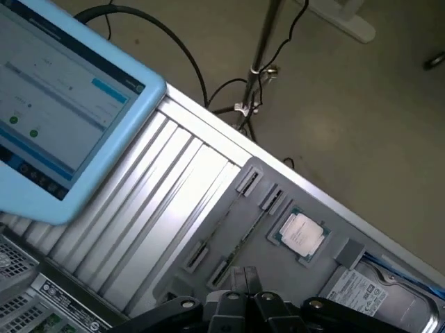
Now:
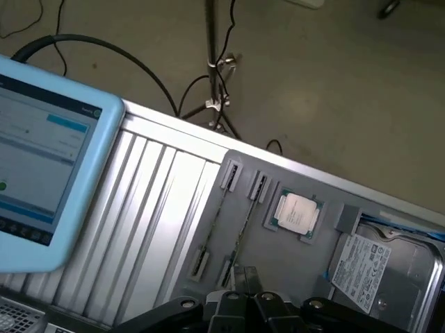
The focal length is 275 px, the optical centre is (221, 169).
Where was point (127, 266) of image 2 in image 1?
[127, 240]
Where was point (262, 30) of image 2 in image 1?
[307, 49]
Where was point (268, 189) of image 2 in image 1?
[281, 203]
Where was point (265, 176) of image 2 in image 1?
[281, 191]
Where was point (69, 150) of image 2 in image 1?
[104, 116]
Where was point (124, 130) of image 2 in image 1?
[158, 111]
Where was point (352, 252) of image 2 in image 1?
[346, 286]
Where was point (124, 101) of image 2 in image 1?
[167, 84]
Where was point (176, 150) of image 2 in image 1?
[203, 144]
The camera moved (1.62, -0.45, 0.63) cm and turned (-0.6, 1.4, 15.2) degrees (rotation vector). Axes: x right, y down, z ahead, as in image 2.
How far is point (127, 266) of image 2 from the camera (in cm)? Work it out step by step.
Match in image 1: (127, 240)
Lens distortion: small
With the camera's turn undone = (127, 240) rotated by (0.6, -1.4, -15.2) degrees = (142, 261)
Parallax in x = 142 - 127 = 15 px
Pixels from centre = 142 - 221 = -79 px
Depth = (focal length * move right - pixels from centre * move ahead) / parallax = (275 * 1.62 - (-79) * 0.63) / 15 = (445.5 - (-49.77)) / 15 = 495.27 / 15 = 33.0 cm
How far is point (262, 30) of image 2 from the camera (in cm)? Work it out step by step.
Match in image 1: (307, 49)
Lens distortion: small
With the camera's turn undone = (307, 49) rotated by (0.6, -1.4, -15.2) degrees = (265, 29)
Parallax in x = 265 - 262 = 3 px, too small to triangulate
Depth: about 123.2 cm
